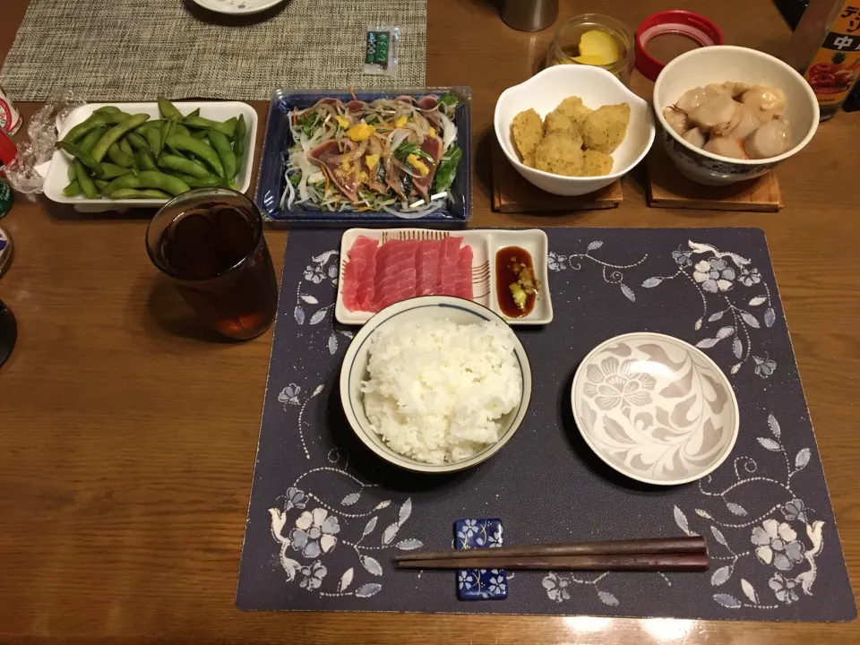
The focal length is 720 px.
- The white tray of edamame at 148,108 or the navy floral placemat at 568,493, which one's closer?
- The navy floral placemat.
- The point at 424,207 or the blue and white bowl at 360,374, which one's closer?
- The blue and white bowl at 360,374.
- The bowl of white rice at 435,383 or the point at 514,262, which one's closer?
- The bowl of white rice at 435,383.
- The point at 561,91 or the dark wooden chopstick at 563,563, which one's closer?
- The dark wooden chopstick at 563,563.
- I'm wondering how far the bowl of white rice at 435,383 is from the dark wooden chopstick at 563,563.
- 6.0 in.
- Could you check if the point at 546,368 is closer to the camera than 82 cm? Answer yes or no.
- Yes.
